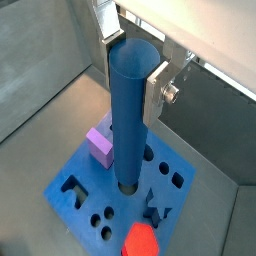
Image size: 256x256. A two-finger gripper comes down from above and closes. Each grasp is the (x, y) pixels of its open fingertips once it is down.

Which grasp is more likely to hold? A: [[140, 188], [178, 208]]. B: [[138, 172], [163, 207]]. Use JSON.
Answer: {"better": "A", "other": "finger_hits_object"}

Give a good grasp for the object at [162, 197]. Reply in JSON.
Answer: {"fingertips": [[142, 188], [169, 225]]}

